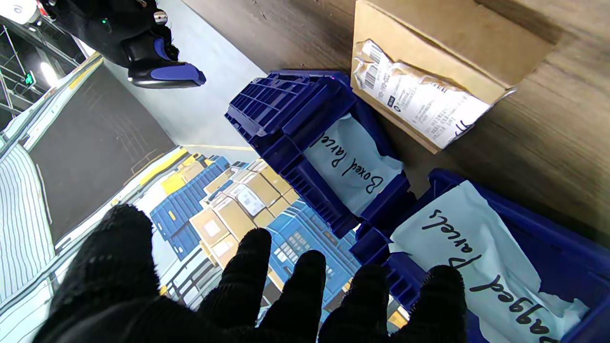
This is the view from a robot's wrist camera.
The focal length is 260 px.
What's farther from the viewpoint: pixel column 575, row 306 or pixel column 404, row 220?
Answer: pixel column 404, row 220
depth of pixel column 365, row 254 relative to pixel column 364, row 19, how much more
Measure in mm.
Answer: approx. 96mm
What's nearer the camera in this picture, pixel column 531, row 328 or pixel column 158, row 63?
Answer: pixel column 531, row 328
Work out how far pixel column 556, row 290 is from the camera's viewpoint. Measure in mm.
Answer: approx. 189mm
